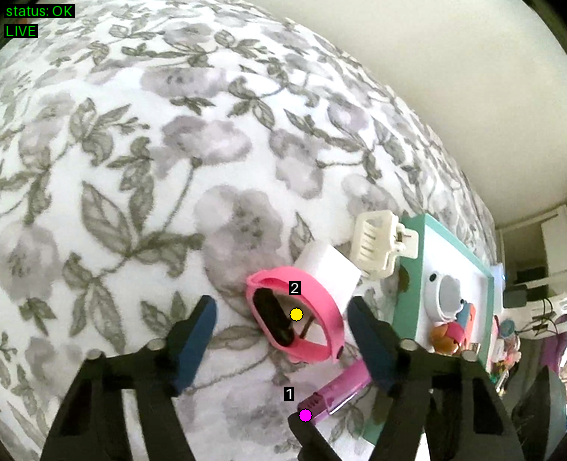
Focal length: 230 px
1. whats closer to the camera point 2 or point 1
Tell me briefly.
Point 1, I think.
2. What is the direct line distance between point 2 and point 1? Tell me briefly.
Approximately 6.4 cm.
